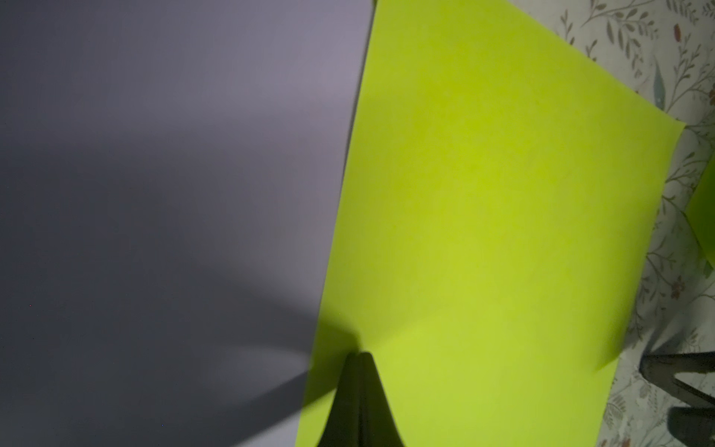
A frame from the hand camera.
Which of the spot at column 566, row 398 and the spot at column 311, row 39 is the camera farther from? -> The spot at column 566, row 398 is more distant.
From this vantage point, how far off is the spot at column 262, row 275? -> Around 8.1 centimetres.
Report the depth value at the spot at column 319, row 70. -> 7.7 centimetres, roughly.
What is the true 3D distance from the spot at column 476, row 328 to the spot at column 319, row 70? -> The distance is about 11.6 centimetres.
